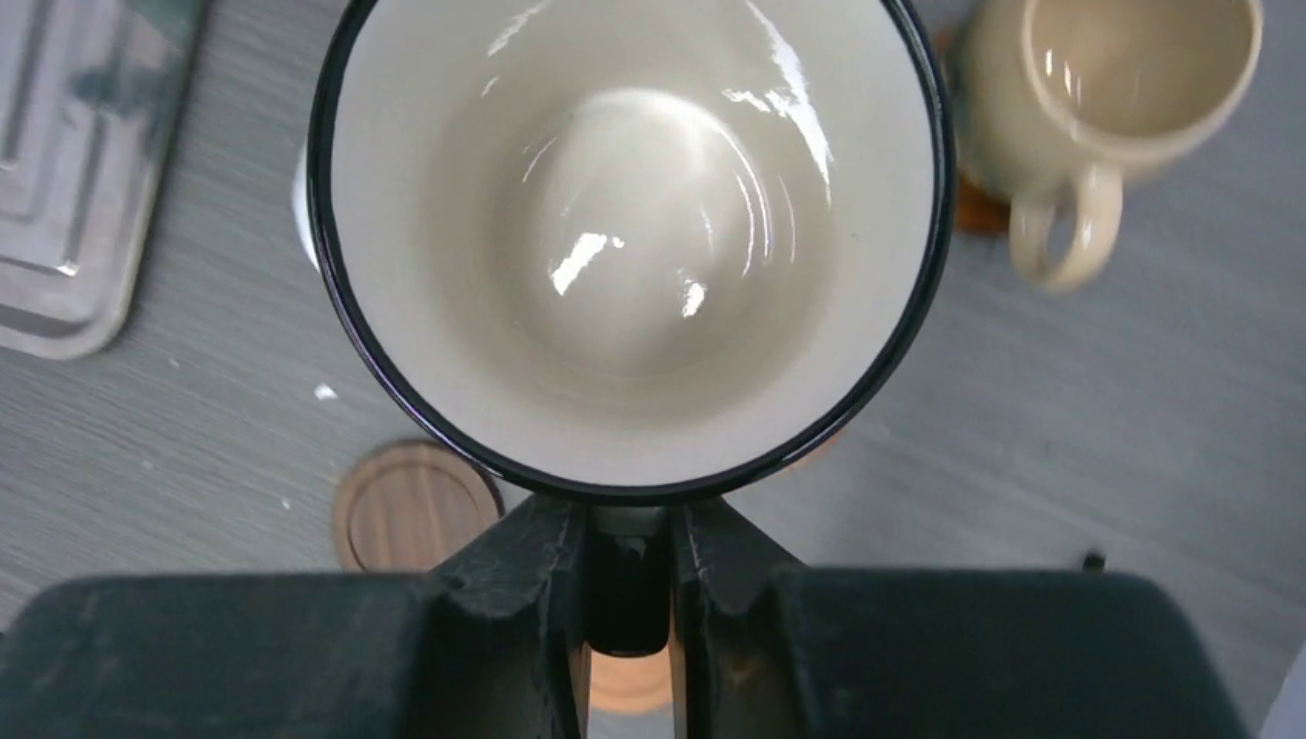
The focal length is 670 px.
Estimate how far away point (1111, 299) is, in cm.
33.3
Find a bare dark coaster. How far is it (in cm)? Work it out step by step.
Pixel: (419, 504)
Edges: (334, 506), (501, 506)
Apparent size = 501 - 334 = 167 px
True size: about 8.7 cm
Depth = focal length * true size / apparent size = 670 * 8.7 / 167 = 34.9 cm
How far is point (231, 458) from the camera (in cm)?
34.9
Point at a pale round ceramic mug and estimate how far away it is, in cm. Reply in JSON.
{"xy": [627, 185], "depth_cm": 12.0}
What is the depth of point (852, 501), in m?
0.34
